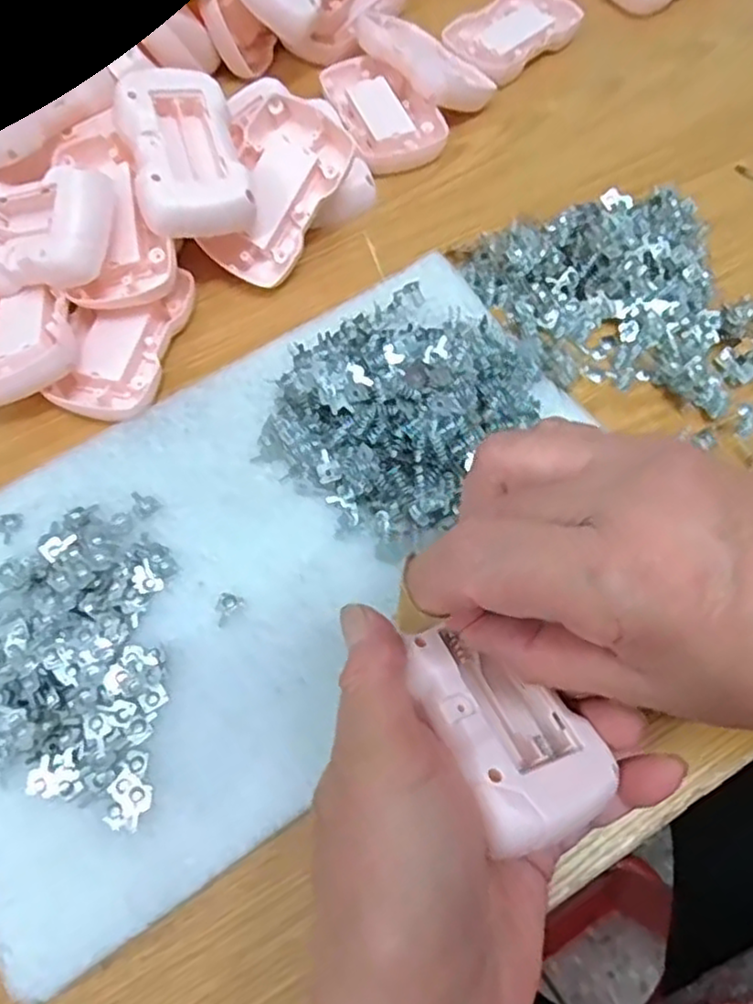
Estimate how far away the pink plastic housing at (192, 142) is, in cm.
33.9
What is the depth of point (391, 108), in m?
0.415
